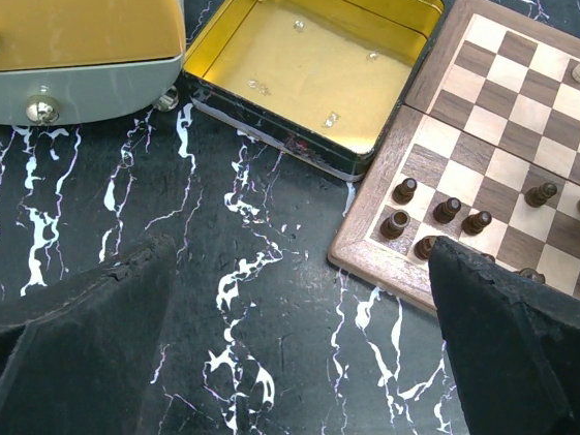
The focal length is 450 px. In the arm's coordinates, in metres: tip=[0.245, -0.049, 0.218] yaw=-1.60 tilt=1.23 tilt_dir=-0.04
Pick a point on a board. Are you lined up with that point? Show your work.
Board: at (504, 129)
Going straight down, the gripper lands at: (292, 306)
Error right in the picture ≈ 0.174 m
Error up in the picture ≈ 0.142 m
Picture right, in the arm's axes = (cos(yaw), sin(yaw)) = (cos(-1.60), sin(-1.60)) = (-0.029, -1.000)
Picture up, in the arm's axes = (-sin(yaw), cos(yaw)) = (1.000, -0.029)
Move = error right × picture right + error up × picture up = 0.174 × (-0.029, -1.000) + 0.142 × (1.000, -0.029) = (0.137, -0.178) m
Target = tip + move = (0.245, -0.049) + (0.137, -0.178) = (0.382, -0.227) m
Distance to move = √(0.137² + (-0.178)²) = 0.225 m
Lined up (within 0.02 m)? 0.225 ≥ 0.02, so no
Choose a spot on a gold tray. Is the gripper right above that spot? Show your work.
Gold tray: at (308, 44)
Going straight down, the gripper lands at: (292, 306)
Error right in the picture ≈ 0.011 m
Error up in the picture ≈ 0.238 m
Picture right, in the arm's axes = (cos(yaw), sin(yaw)) = (cos(-1.60), sin(-1.60)) = (-0.029, -1.000)
Picture up, in the arm's axes = (-sin(yaw), cos(yaw)) = (1.000, -0.029)
Move = error right × picture right + error up × picture up = 0.011 × (-0.029, -1.000) + 0.238 × (1.000, -0.029) = (0.238, -0.018) m
Target = tip + move = (0.245, -0.049) + (0.238, -0.018) = (0.483, -0.067) m
Distance to move = √(0.238² + (-0.018)²) = 0.239 m
Lined up (within 0.02 m)? 0.239 ≥ 0.02, so no
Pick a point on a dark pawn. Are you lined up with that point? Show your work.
Dark pawn: at (537, 196)
Going straight down, the gripper lands at: (292, 306)
Error right in the picture ≈ 0.186 m
Error up in the picture ≈ 0.079 m
Picture right, in the arm's axes = (cos(yaw), sin(yaw)) = (cos(-1.60), sin(-1.60)) = (-0.029, -1.000)
Picture up, in the arm's axes = (-sin(yaw), cos(yaw)) = (1.000, -0.029)
Move = error right × picture right + error up × picture up = 0.186 × (-0.029, -1.000) + 0.079 × (1.000, -0.029) = (0.074, -0.188) m
Target = tip + move = (0.245, -0.049) + (0.074, -0.188) = (0.319, -0.237) m
Distance to move = √(0.074² + (-0.188)²) = 0.202 m
Lined up (within 0.02 m)? 0.202 ≥ 0.02, so no
